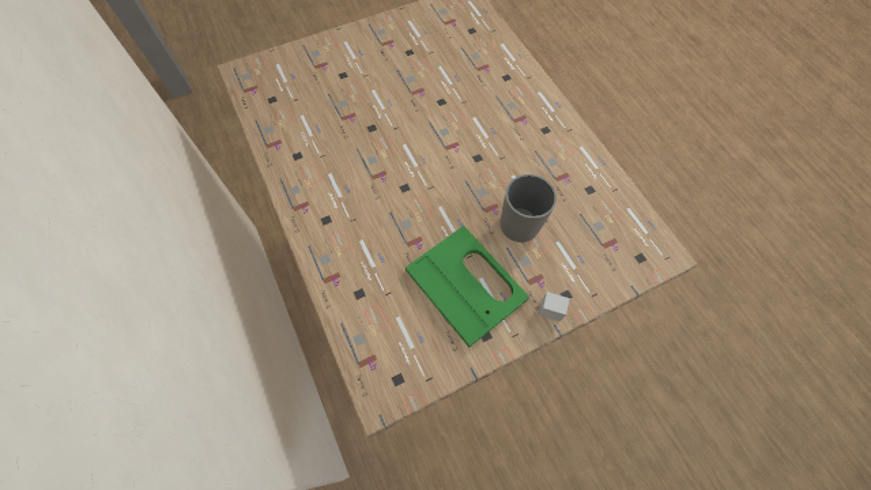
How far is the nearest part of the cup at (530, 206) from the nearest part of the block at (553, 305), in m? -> 0.10 m.
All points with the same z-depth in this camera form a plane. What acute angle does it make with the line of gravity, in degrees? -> 65 degrees.
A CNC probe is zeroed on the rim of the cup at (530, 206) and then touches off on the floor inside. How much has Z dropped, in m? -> 0.10 m.
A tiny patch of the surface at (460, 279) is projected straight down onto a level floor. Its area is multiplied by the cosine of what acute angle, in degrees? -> 1 degree.
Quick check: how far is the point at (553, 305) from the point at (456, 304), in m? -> 0.15 m.
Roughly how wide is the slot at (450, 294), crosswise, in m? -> 0.03 m.
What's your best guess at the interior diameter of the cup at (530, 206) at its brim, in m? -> 0.07 m.
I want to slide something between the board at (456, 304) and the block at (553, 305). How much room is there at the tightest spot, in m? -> 0.02 m.
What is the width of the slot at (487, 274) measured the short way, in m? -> 0.04 m.
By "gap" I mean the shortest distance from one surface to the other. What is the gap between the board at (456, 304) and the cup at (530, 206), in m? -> 0.05 m.
